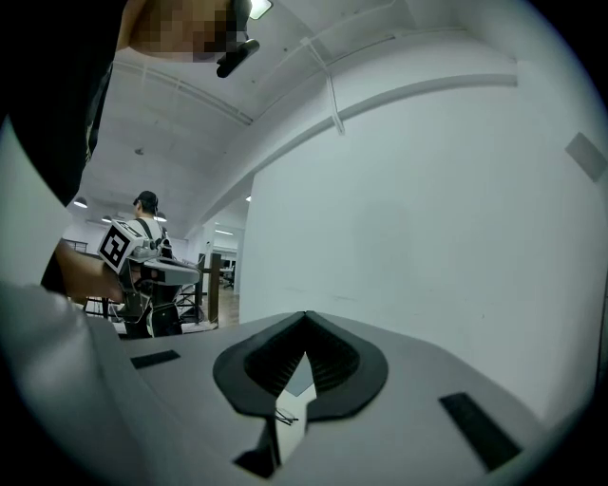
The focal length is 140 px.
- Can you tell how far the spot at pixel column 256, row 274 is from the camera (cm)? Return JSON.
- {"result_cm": 111.0}
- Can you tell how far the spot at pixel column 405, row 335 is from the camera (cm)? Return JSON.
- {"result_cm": 41.8}
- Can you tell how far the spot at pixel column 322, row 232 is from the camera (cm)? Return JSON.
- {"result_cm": 75.2}
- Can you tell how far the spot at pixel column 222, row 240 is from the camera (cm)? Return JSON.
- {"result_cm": 488.1}
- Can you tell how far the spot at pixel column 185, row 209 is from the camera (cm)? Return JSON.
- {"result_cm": 466.2}
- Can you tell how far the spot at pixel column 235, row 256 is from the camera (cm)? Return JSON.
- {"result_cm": 518.6}
